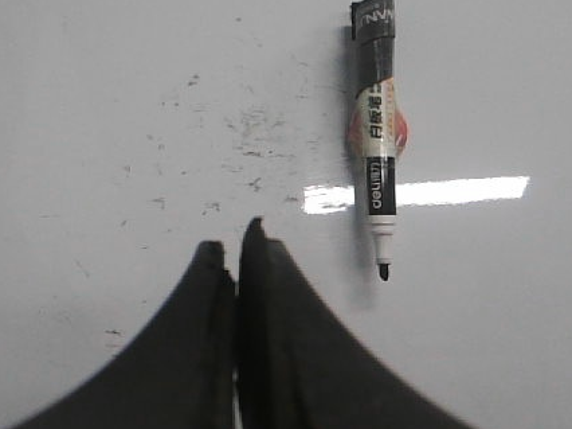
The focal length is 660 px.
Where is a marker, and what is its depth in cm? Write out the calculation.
Position in the image: (379, 127)
Edges: (348, 139), (406, 139)
Size in pixels = 406 − 348 = 58 px
True size ≈ 2.8 cm
Distance = focal length × true size / size in pixels = 660 × 2.8 / 58 = 31.9 cm
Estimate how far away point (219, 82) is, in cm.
35.0
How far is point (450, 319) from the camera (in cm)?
32.8
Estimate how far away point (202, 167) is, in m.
0.34
